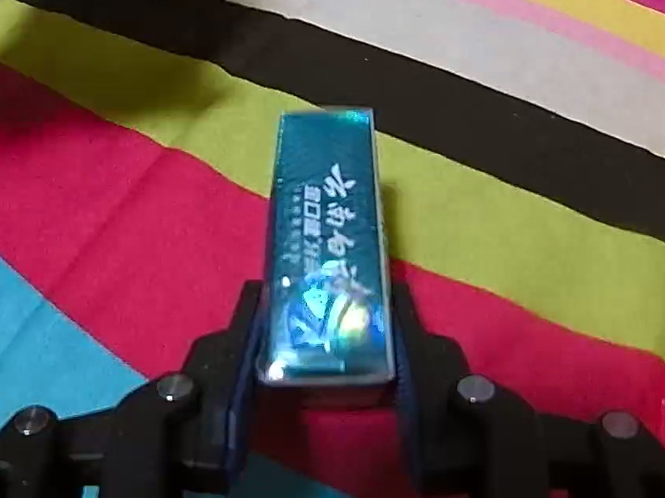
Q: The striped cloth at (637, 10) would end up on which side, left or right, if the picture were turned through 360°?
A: right
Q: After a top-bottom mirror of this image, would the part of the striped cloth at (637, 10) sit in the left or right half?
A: right
